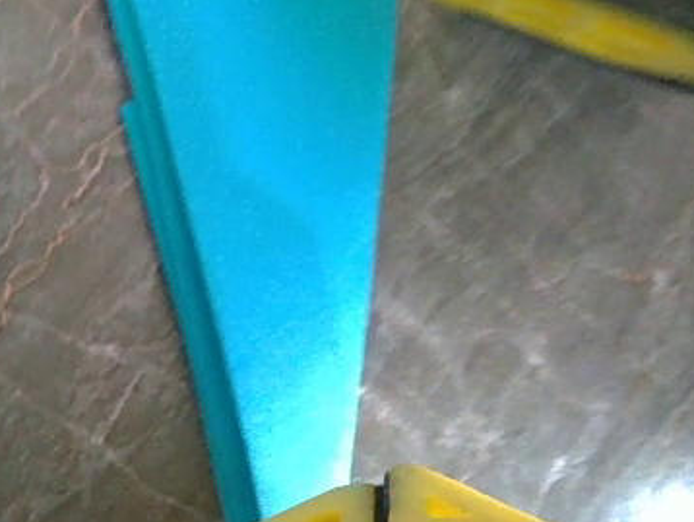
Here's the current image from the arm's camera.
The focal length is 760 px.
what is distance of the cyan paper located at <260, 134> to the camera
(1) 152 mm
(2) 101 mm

(2)

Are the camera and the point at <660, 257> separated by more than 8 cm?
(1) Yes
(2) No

(1)

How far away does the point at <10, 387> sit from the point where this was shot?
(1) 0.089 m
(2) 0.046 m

(1)

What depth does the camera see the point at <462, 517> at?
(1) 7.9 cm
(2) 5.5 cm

(1)

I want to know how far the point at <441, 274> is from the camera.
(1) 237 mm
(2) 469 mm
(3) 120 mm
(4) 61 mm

(3)

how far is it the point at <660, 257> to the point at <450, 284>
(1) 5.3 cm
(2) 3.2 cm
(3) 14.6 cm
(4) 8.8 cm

(1)

